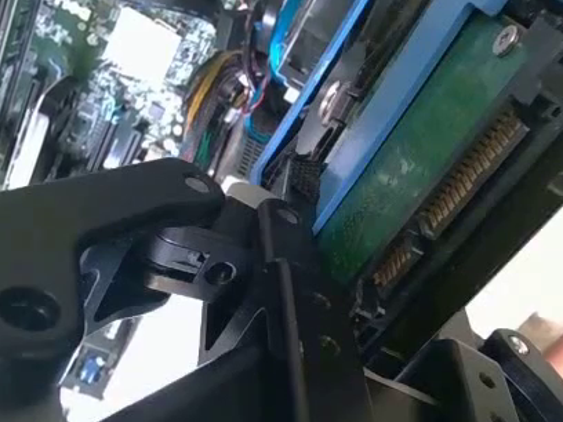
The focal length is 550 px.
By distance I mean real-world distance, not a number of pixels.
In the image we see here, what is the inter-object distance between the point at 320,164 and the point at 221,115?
0.987ft

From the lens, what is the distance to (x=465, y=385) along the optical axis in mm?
88

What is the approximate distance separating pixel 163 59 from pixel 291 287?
36.1 centimetres

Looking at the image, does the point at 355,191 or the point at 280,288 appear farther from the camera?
the point at 355,191

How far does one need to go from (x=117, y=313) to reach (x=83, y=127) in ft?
1.253

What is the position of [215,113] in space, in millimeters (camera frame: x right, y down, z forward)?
(-50, -75, 431)

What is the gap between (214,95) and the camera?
365mm

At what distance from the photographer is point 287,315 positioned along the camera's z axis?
0.083 m

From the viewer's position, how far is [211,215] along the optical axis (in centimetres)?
10.7

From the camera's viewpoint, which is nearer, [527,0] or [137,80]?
[527,0]

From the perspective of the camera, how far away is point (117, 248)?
95 mm

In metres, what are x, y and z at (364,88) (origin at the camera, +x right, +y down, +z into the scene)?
(0.022, -0.033, 0.146)

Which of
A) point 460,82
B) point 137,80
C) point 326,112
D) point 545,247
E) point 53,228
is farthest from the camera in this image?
point 545,247

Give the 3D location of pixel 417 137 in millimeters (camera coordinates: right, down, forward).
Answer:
(27, -15, 108)

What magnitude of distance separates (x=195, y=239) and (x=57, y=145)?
1.266 feet

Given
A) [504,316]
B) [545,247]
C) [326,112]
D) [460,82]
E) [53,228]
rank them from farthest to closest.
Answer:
[504,316] → [545,247] → [326,112] → [460,82] → [53,228]

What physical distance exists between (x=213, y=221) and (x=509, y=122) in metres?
0.058

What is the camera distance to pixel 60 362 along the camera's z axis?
0.065 meters

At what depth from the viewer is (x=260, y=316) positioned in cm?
9.1

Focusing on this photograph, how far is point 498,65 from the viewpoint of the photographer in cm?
9.3

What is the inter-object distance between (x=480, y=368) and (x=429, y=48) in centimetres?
6.5

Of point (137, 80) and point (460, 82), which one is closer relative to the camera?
point (460, 82)

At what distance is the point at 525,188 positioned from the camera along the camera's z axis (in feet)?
0.294
